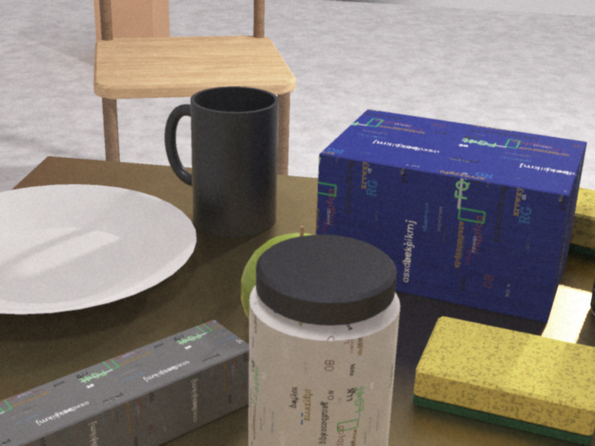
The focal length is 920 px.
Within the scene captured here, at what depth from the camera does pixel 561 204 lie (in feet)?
1.996

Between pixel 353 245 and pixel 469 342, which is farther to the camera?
pixel 469 342

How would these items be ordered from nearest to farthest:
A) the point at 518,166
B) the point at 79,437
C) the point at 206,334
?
the point at 79,437
the point at 206,334
the point at 518,166

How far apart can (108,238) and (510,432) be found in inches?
14.09

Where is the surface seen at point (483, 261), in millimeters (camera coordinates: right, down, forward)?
(130, 27, 646)

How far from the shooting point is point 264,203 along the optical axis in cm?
75.5

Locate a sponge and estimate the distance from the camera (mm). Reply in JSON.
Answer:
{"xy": [509, 379], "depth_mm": 537}

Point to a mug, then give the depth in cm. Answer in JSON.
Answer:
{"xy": [230, 159], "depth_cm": 72.7}

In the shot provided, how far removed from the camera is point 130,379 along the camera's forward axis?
1.656ft

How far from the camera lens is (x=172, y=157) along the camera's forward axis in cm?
79.5

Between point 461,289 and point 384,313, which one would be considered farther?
point 461,289

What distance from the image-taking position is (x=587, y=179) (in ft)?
9.088

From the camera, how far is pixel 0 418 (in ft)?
1.545

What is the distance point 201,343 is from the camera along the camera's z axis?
0.540 m

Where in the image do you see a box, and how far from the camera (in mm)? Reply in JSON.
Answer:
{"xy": [456, 207], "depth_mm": 637}

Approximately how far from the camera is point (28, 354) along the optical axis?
594mm

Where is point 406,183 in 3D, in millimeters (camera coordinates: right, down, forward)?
(76, -28, 644)

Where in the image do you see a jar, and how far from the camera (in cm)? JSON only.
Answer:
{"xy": [322, 343], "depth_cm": 41.7}

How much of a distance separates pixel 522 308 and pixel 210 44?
1.743m

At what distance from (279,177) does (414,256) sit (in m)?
0.244

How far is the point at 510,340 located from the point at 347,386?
0.184 meters
